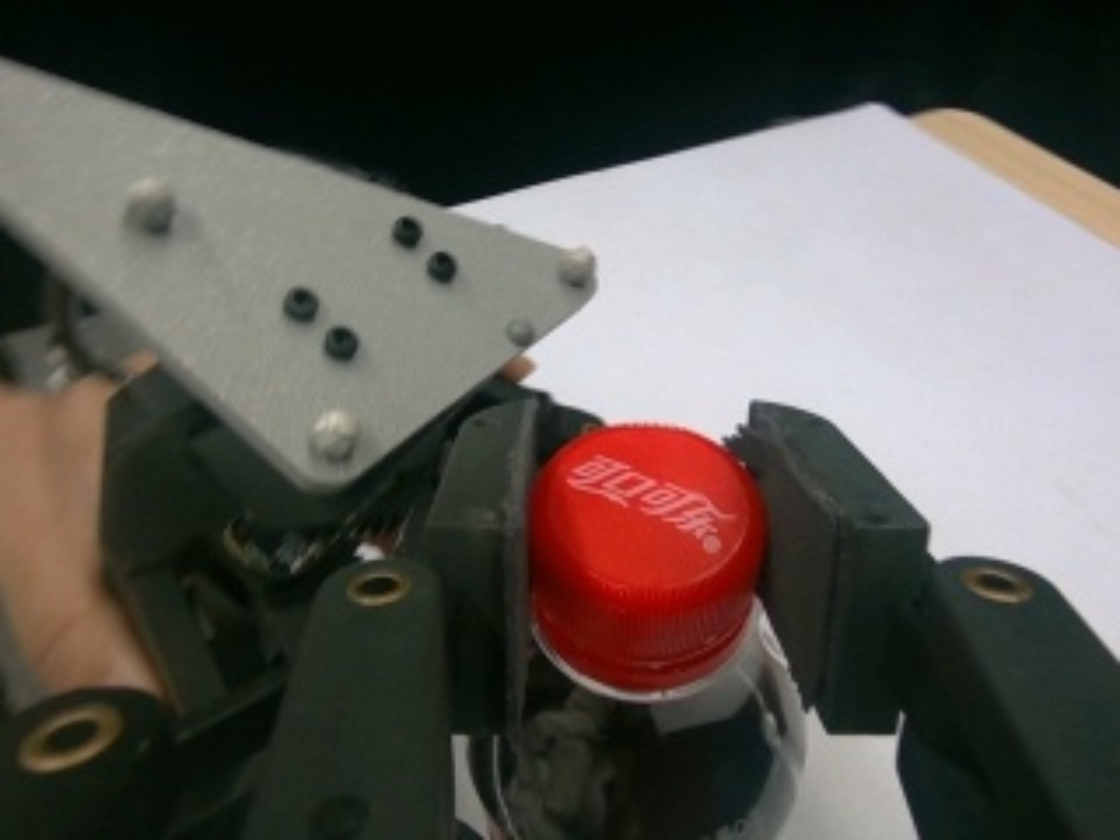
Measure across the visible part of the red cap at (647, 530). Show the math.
Physical size ≈ 3.3 cm
Opposite edges: (647, 428), (647, 691)
Apparent size = 691 − 428 = 263 px
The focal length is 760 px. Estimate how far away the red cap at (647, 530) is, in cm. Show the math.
Distance = focal length × physical size ÷ apparent size = 760 × 3.3 ÷ 263 = 9.5 cm
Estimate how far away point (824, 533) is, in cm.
7.7
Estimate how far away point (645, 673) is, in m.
0.089
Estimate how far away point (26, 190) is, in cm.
9.3
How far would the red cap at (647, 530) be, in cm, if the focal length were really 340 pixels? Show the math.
Distance = focal length × physical size ÷ apparent size = 340 × 3.3 ÷ 263 = 4.3 cm
